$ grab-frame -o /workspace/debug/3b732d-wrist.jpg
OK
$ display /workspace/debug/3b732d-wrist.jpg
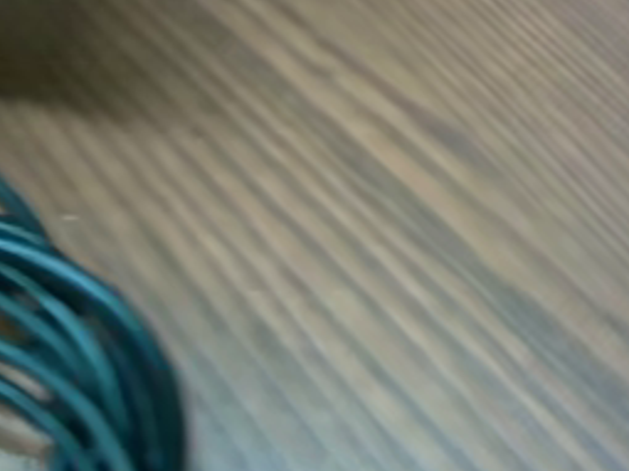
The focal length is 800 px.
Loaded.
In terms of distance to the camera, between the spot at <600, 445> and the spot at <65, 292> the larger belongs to the spot at <600, 445>.
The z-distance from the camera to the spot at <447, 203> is 0.218 meters.
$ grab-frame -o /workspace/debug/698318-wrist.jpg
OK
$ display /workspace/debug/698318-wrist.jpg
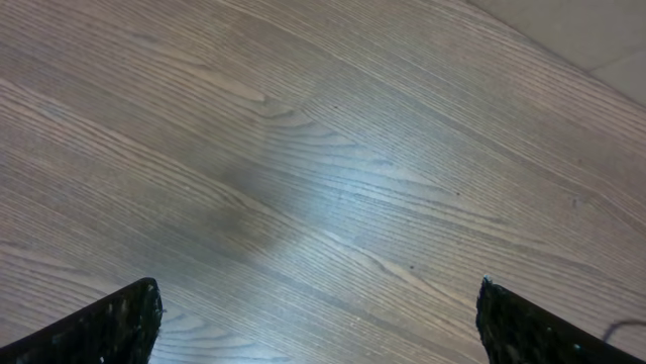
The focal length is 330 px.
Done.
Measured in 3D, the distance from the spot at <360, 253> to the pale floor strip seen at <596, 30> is 0.416 meters.
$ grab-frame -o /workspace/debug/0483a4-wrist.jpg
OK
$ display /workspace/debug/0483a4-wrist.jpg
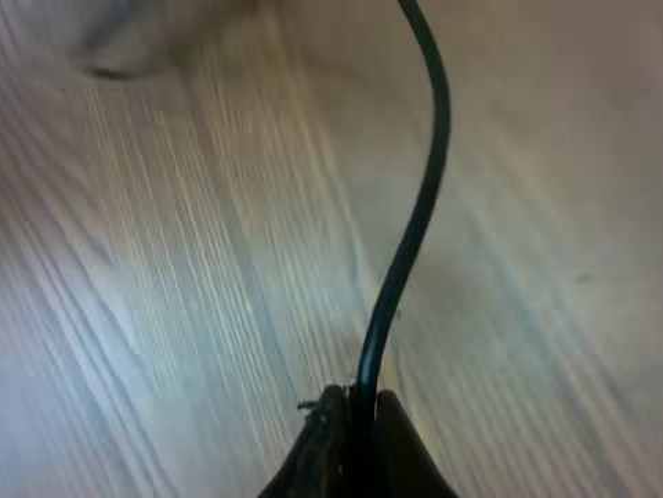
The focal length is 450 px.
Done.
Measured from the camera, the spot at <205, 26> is 0.309 meters away.
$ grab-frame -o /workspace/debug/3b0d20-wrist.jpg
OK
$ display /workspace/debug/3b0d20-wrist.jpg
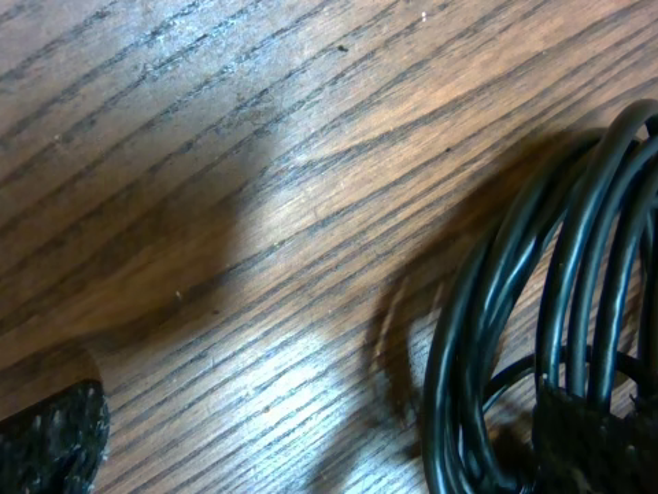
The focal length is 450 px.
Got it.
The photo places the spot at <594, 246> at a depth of 0.099 meters.
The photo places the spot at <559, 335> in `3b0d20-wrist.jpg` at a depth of 0.097 meters.
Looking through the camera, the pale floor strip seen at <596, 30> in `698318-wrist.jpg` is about 0.417 meters away.
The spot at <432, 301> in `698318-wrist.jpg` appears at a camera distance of 0.442 meters.
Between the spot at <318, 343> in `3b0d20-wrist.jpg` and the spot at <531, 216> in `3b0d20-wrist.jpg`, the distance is 0.061 meters.
